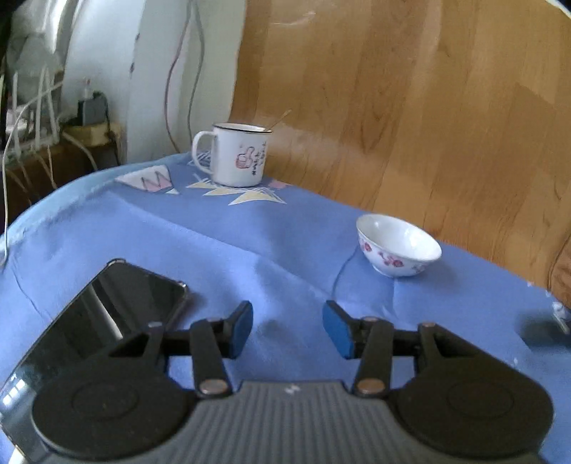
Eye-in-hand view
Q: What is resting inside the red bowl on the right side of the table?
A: The bowl is white, not red, and its contents cannot be seen.
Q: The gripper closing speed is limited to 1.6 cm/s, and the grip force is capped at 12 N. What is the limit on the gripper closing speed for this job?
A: 1.6 cm/s.
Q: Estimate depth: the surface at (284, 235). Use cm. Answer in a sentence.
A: The surface at (284, 235) sits 26.8 cm from the camera.
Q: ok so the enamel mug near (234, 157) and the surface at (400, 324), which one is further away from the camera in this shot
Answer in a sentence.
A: Between the enamel mug near (234, 157) and the surface at (400, 324), the object deeper in the scene is the enamel mug near (234, 157).
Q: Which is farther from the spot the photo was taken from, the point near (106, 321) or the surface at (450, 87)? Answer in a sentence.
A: Of the point near (106, 321) and the surface at (450, 87), the camera is farther from the surface at (450, 87).
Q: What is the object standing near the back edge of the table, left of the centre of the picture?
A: It is a mug with a handle.
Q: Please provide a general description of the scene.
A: A table covered with a blue cloth holds a white mug, a small white bowl and a flat, dark rectangular object. Black gripper parts are visible along the bottom edge, and a wooden panel stands behind the table. Some cables hang in the background on the left.
